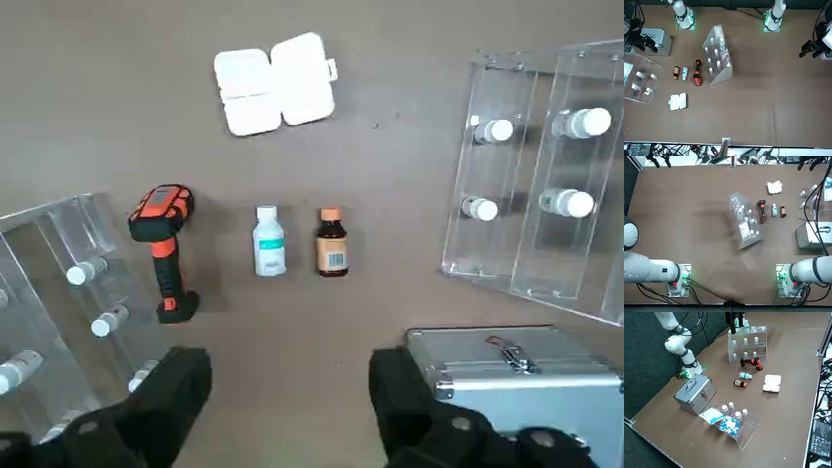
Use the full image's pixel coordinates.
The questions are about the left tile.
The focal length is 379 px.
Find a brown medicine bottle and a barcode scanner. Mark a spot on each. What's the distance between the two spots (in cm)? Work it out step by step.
Brown medicine bottle: at (332, 243), depth ≈ 54.3 cm
Barcode scanner: at (165, 249), depth ≈ 50.7 cm
Offset in the image plane ≈ 22.6 cm
Depth offset = 54.3 - 50.7 = 3.6 cm
Total distance = √(offset in the image plane² + depth offset²) = √(22.6² + 3.6²) = 22.9 cm
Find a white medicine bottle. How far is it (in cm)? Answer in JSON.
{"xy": [267, 241], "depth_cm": 54.1}
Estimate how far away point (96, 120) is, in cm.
54.7
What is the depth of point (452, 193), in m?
0.568
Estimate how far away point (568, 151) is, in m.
0.548
